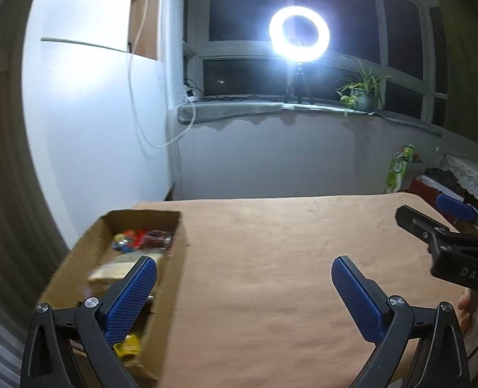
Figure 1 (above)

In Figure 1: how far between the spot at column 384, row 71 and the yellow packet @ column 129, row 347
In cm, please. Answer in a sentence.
The 3D distance between the spot at column 384, row 71 and the yellow packet @ column 129, row 347 comes to 218.5 centimetres.

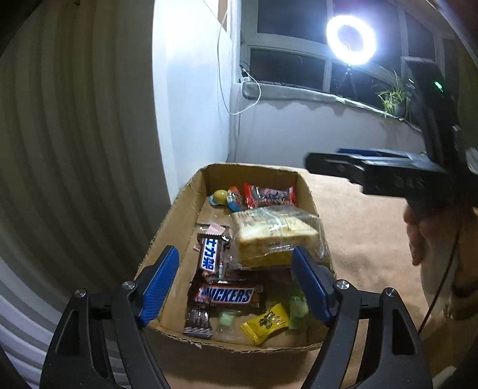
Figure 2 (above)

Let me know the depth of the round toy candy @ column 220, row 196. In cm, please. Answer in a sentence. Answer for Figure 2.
The round toy candy @ column 220, row 196 appears at a camera distance of 29.2 centimetres.

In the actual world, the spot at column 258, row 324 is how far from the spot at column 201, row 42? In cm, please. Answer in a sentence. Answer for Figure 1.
Taking depth into account, the spot at column 258, row 324 and the spot at column 201, row 42 are 160.9 centimetres apart.

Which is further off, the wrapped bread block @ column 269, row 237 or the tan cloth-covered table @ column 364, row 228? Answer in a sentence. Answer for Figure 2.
Out of the wrapped bread block @ column 269, row 237 and the tan cloth-covered table @ column 364, row 228, the one further from the camera is the tan cloth-covered table.

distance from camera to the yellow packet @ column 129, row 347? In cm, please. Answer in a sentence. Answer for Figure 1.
The range from the camera to the yellow packet @ column 129, row 347 is 16.1 centimetres.

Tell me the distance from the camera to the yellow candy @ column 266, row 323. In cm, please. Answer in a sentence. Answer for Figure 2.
Looking through the camera, the yellow candy @ column 266, row 323 is about 14.7 centimetres away.

